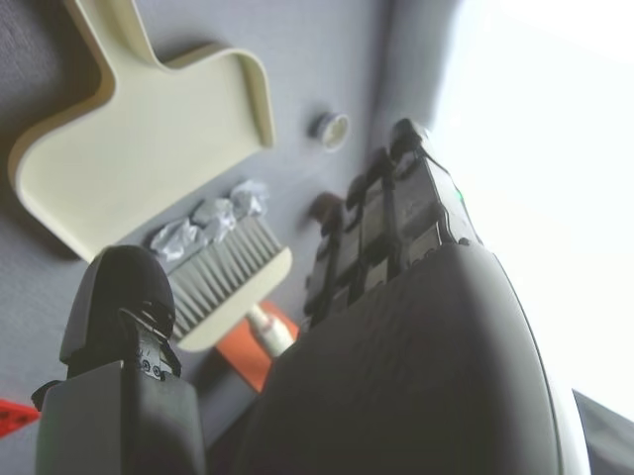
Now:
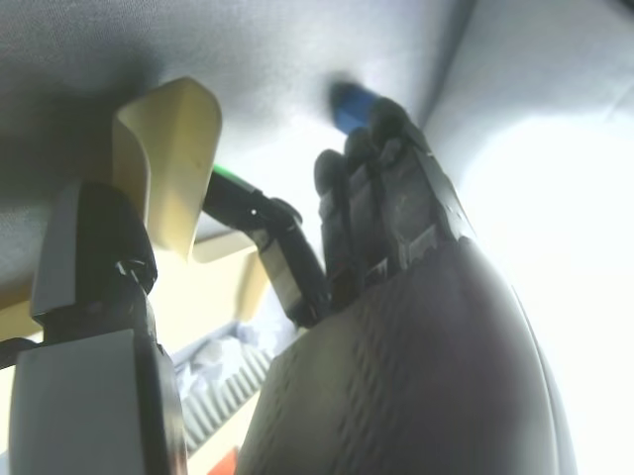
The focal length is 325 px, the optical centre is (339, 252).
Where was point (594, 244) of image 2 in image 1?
[573, 82]
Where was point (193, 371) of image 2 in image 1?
[192, 225]
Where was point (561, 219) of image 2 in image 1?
[538, 61]
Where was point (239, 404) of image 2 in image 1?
[246, 278]
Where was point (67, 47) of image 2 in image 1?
out of view
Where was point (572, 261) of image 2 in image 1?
[554, 109]
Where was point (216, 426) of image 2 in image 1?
[227, 294]
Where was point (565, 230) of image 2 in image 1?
[543, 73]
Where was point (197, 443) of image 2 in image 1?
[211, 307]
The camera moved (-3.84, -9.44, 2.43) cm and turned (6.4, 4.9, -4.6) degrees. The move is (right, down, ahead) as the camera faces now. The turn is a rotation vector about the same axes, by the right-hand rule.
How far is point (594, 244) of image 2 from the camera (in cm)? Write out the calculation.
Match in image 1: (573, 82)
Lens distortion: small
Without the rotation = (573, 82) rotated by (-6.4, -4.9, 4.6) degrees = (534, 150)
Parallax in y = 150 - 244 = -94 px
Pixels from centre = 150 - 252 = -102 px
Depth = (focal length × move down - pixels from centre × move ahead) / parallax = (325 × (-9.44) - (-102) × 2.43) / (-94) = (-3068 - (-247.86)) / (-94) = -2820.14 / (-94) = 30.0 cm
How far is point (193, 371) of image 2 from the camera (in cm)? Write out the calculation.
Match in image 1: (192, 225)
Lens distortion: small
Without the rotation = (192, 225) rotated by (-6.4, -4.9, 4.6) degrees = (159, 248)
Parallax in y = 248 - 371 = -123 px
Pixels from centre = 248 - 252 = -4 px
Depth = (focal length × move down - pixels from centre × move ahead) / parallax = (325 × (-9.44) - (-4) × 2.43) / (-123) = (-3068 - (-9.72)) / (-123) = -3058.28 / (-123) = 24.9 cm
